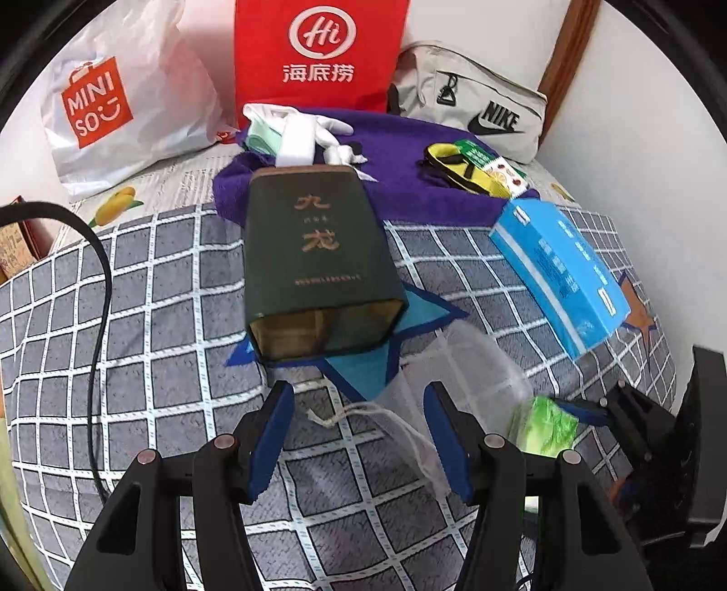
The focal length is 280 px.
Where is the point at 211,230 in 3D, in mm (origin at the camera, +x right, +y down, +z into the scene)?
(-120, -69, 197)

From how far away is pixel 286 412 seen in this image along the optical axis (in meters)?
0.104

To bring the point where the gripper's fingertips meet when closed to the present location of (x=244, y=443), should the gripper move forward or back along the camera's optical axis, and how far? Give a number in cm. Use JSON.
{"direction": "back", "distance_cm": 5.6}

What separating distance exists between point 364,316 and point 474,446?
8.2 centimetres

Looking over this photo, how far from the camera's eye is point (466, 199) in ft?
0.773

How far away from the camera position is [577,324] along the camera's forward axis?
0.189 meters

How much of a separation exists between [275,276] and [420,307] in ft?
0.382

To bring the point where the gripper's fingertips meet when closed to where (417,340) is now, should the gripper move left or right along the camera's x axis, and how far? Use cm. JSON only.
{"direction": "right", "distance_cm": 4.1}

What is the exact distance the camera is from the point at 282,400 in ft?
0.332

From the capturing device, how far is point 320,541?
0.358 feet

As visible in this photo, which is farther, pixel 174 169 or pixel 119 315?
pixel 174 169

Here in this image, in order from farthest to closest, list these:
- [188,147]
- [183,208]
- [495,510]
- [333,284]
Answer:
[188,147] → [183,208] → [333,284] → [495,510]

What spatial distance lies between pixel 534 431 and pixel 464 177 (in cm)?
25.3

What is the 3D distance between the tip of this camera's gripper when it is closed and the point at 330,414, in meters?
0.037

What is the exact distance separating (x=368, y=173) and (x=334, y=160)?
4.6 cm

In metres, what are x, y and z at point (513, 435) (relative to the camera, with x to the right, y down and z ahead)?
(0.103, 0.080, 0.154)

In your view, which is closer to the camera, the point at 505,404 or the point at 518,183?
the point at 505,404

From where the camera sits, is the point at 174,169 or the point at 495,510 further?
the point at 174,169

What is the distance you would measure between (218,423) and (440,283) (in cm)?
18.7

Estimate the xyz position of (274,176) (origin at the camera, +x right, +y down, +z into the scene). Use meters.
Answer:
(-0.056, -0.093, 0.164)

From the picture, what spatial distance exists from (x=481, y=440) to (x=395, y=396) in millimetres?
90

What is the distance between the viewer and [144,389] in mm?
138

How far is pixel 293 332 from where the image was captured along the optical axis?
0.135 meters

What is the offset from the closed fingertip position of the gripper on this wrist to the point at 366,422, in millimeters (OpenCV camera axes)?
(5, 27, 24)

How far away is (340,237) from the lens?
143 mm

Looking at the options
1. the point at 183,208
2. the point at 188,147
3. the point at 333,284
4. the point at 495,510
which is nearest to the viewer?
the point at 495,510

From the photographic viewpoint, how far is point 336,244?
5.50 inches
